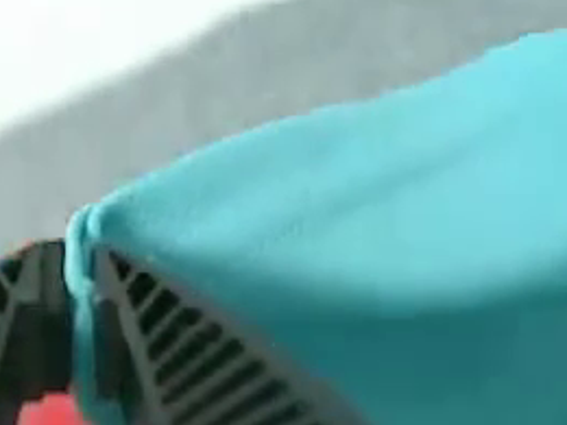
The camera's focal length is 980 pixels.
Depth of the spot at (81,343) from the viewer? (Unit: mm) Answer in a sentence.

The spot at (81,343) sits 124 mm from the camera.

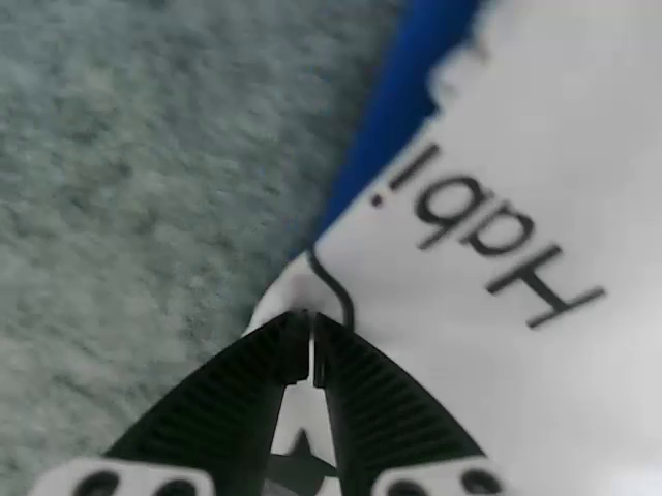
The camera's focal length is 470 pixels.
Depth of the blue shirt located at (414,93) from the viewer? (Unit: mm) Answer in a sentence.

The blue shirt located at (414,93) sits 117 mm from the camera.

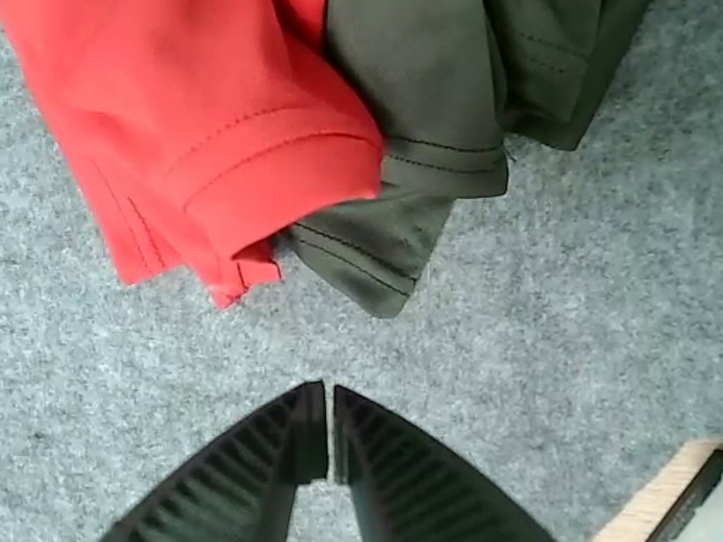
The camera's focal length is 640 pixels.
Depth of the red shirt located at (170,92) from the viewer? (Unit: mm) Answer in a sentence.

The red shirt located at (170,92) sits 149 mm from the camera.

